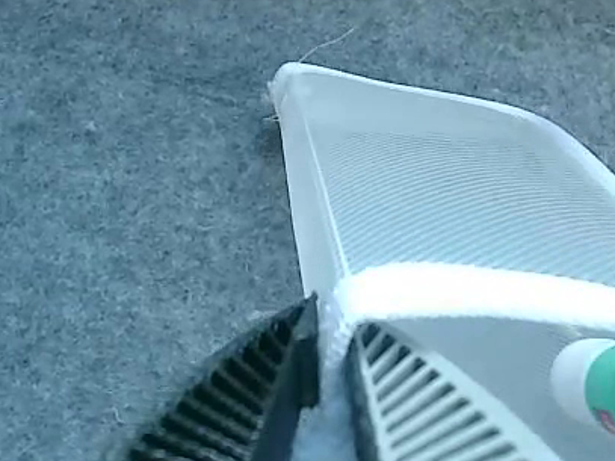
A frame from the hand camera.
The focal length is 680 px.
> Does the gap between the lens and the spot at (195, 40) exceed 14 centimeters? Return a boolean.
True
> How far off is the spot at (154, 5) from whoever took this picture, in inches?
Close to 13.0 inches.
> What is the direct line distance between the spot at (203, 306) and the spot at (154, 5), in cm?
I'd say 14.6 centimeters.
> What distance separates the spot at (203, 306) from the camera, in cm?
I'd say 30.2 centimeters.
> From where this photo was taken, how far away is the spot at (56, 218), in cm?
The depth is 31.4 centimeters.
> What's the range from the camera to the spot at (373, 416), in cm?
Close to 10.3 centimeters.
